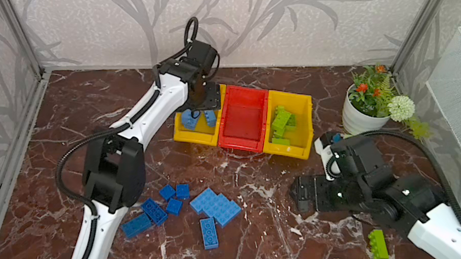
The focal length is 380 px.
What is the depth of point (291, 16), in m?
1.129
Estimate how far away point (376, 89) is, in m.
0.969
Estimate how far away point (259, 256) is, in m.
0.855
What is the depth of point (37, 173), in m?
0.993
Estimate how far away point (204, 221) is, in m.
0.895
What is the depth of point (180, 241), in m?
0.882
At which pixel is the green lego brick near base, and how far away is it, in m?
(377, 243), 0.846 m
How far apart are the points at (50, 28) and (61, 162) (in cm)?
71.5
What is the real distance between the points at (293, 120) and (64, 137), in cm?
64.5
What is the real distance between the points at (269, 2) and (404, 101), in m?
0.449
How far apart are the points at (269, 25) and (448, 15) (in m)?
0.483
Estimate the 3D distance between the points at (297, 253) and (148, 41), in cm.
74.1
